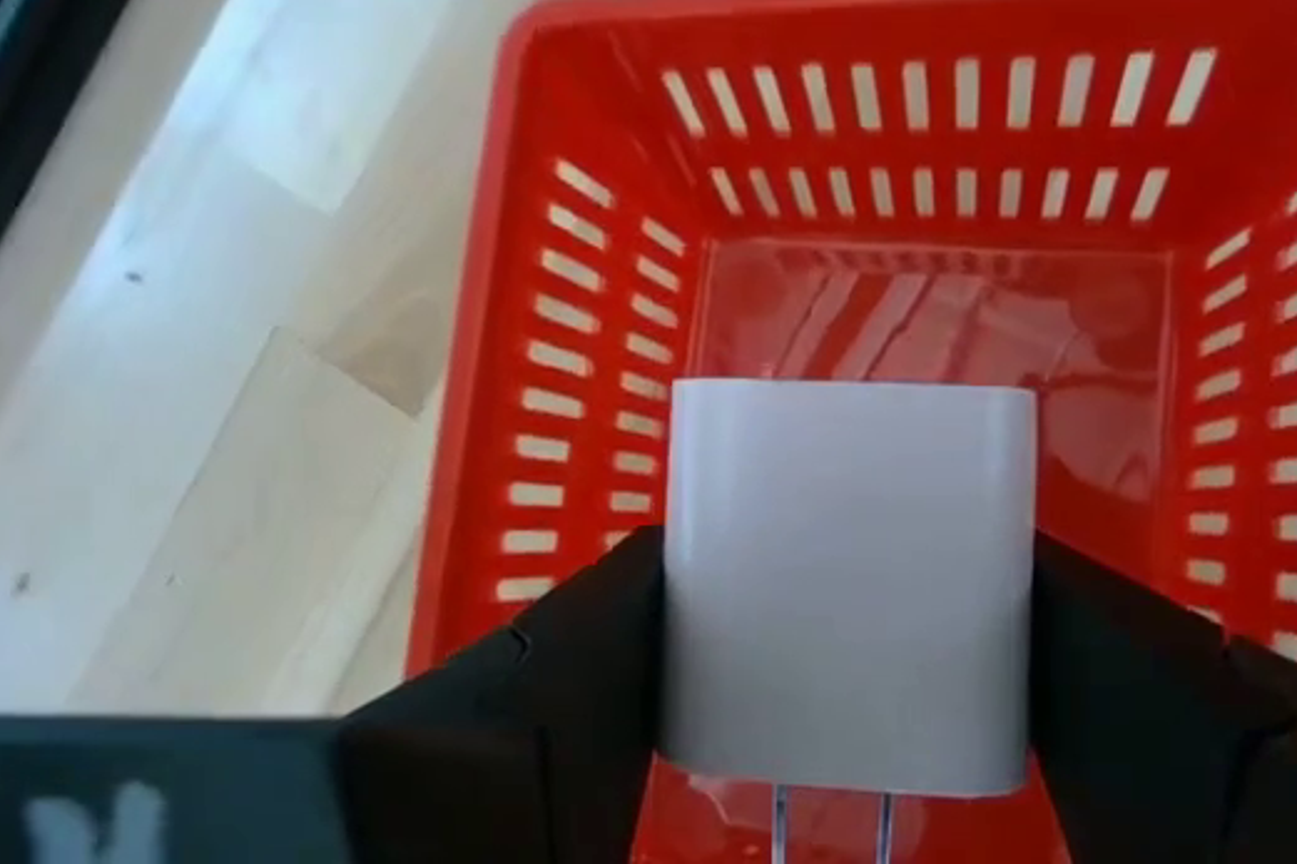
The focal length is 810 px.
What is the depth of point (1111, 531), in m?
0.134
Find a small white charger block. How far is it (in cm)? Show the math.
Position in the image: (850, 504)
Edges: (841, 787), (854, 384)
Apparent size = √((854 − 841)² + (787 − 384)²) = 403 px
Physical size ≈ 4.1 cm
Depth = focal length × physical size / apparent size = 810 × 4.1 / 403 = 8.2 cm
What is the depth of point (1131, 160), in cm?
11.7
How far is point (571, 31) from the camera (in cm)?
10.6
